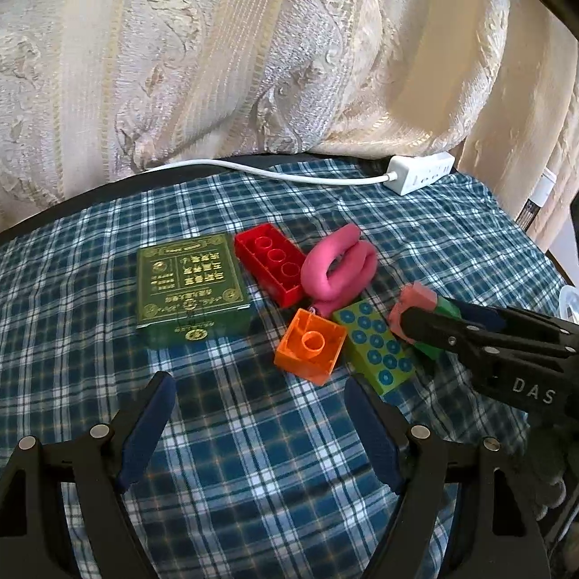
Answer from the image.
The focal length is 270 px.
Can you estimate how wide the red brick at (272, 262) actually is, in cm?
~3.8 cm

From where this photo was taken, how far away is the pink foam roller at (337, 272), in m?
~0.169 m

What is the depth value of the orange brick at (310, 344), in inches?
~6.0 in

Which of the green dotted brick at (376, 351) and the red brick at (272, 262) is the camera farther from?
The red brick

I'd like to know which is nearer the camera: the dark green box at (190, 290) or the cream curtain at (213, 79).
The dark green box

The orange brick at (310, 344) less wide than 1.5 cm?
No

